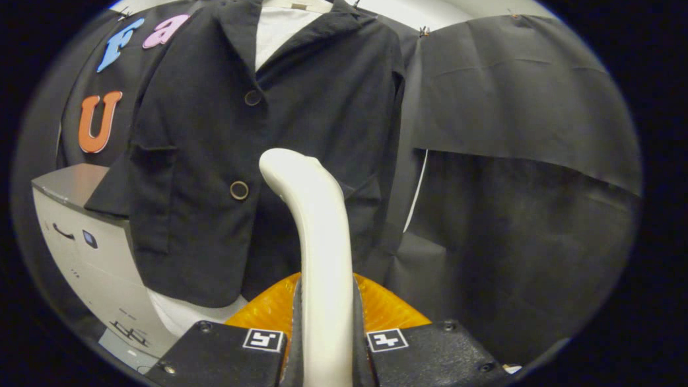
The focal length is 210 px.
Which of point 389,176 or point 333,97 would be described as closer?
point 333,97

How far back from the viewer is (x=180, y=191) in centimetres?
20.4

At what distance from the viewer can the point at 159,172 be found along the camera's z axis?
188 mm

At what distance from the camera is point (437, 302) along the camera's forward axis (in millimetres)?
693

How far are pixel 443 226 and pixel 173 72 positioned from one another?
35.79 inches

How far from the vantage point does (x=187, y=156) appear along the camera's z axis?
20.1cm

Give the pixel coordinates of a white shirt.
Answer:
(275, 33)

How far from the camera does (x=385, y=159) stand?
346 millimetres

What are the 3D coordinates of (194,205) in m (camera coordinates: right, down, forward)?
(-0.182, 0.018, 0.213)

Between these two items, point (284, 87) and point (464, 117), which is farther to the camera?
point (464, 117)

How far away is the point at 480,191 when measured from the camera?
587 millimetres

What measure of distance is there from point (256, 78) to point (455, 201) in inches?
28.87

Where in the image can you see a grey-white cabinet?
[80, 234]

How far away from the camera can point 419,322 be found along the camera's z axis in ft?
0.254

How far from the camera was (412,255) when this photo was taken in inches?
32.44

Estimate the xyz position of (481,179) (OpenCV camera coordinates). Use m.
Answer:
(0.446, -0.048, 0.584)

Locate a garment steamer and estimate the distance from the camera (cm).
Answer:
(315, 247), 11.9 cm

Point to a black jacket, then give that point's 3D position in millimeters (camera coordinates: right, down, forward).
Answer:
(245, 148), at (-113, -60, 224)

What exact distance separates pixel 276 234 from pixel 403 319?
20.1 cm

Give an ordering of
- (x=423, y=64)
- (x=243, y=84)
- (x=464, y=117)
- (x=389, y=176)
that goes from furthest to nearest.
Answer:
1. (x=423, y=64)
2. (x=464, y=117)
3. (x=389, y=176)
4. (x=243, y=84)

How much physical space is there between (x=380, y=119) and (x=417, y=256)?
28.06 inches
